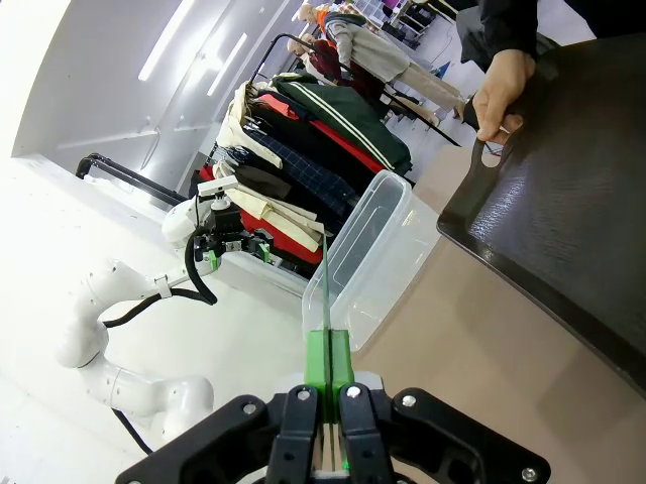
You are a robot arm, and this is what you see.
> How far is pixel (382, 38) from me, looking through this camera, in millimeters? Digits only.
2632
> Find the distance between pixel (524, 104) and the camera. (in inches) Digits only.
14.4
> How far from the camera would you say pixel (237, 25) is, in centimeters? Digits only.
406.2
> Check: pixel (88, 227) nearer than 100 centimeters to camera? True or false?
False
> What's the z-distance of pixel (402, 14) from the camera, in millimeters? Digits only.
5939
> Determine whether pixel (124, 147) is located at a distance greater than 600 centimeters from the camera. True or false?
False
